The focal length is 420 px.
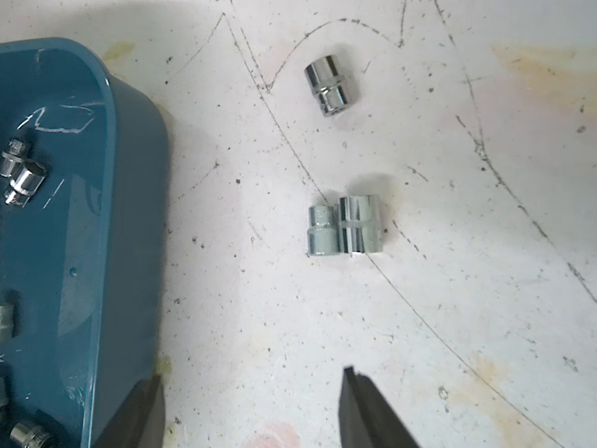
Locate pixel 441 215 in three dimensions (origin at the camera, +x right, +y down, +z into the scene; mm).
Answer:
(65, -5, 208)

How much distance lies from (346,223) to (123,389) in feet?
0.441

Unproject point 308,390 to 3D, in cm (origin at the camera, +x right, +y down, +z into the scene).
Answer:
(0.3, 7.7, 22.8)

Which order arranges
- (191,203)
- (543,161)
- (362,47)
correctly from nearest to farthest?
1. (543,161)
2. (362,47)
3. (191,203)

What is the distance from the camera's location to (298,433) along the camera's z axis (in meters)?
0.230

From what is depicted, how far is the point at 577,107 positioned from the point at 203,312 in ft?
0.670

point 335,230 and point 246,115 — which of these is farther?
point 246,115

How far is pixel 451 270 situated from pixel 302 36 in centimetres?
13.4

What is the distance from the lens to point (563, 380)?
197 millimetres

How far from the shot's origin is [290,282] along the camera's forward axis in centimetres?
22.9

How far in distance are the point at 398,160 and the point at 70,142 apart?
21.6 centimetres

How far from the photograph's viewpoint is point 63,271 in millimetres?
271

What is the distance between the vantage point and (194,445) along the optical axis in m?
0.247

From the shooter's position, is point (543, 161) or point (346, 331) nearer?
point (543, 161)

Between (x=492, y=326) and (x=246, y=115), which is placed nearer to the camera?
(x=492, y=326)

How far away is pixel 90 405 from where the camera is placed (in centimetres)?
18.4

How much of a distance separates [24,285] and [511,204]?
30.2cm

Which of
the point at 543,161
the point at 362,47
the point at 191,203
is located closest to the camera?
the point at 543,161

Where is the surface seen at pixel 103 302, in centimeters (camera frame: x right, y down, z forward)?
(-8.8, 3.2, 18.4)

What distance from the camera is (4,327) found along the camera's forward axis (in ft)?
0.894

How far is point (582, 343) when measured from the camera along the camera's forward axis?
0.195 metres

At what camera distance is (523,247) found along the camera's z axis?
199 millimetres

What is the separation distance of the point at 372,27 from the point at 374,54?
14 millimetres
